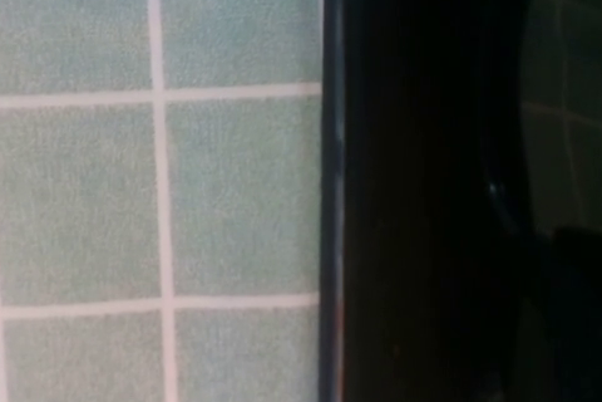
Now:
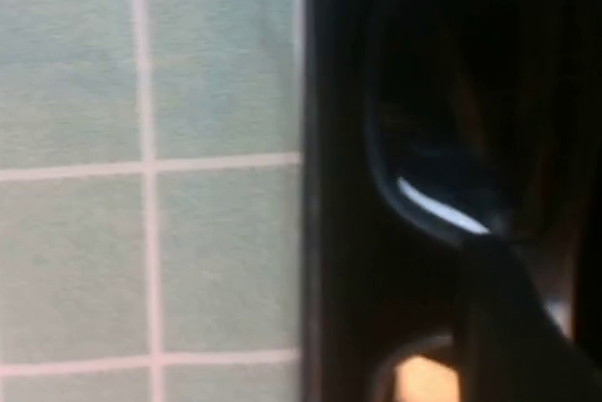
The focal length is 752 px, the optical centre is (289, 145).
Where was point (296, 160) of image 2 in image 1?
[316, 90]
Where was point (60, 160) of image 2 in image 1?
[64, 87]
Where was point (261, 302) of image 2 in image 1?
[279, 242]
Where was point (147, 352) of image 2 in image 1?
[158, 294]
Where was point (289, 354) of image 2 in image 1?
[307, 299]
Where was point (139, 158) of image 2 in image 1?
[149, 87]
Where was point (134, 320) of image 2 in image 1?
[143, 260]
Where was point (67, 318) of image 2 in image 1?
[71, 256]
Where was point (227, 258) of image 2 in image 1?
[243, 195]
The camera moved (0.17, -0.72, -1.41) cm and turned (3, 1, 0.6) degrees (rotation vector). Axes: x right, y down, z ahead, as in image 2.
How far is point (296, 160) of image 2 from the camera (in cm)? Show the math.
Same point in image 1: (316, 90)
Lens distortion: small
Without the rotation = (316, 90) rotated by (-3, -1, -0.6) degrees = (302, 129)
Disparity in y = 129 − 160 = -31 px
Pixels from centre = 129 − 145 = -16 px
Depth = (focal length × move down − pixels from centre × move ahead) ÷ disparity = (752 × (-0.72) − (-16) × (-1.41)) ÷ (-31) = (-541.44 − 22.56) ÷ (-31) = -564 ÷ (-31) = 18.2 cm
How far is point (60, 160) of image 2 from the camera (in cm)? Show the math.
Same point in image 1: (64, 87)
Lens distortion: small
Without the rotation = (64, 87) rotated by (-3, -1, -0.6) degrees = (50, 129)
Disparity in y = 129 − 160 = -31 px
Pixels from centre = 129 − 145 = -16 px
Depth = (focal length × move down − pixels from centre × move ahead) ÷ disparity = (752 × (-0.72) − (-16) × (-1.41)) ÷ (-31) = (-541.44 − 22.56) ÷ (-31) = -564 ÷ (-31) = 18.2 cm
